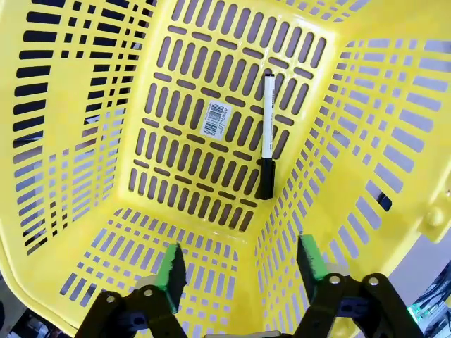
Query: How far should the jaws open to grab the white barcode sticker at pixel [215, 119]? [millimetres]
Result: 24 millimetres
Query: Compute the real length of the white barcode sticker at pixel [215, 119]. [millimetres]
Result: 38 millimetres
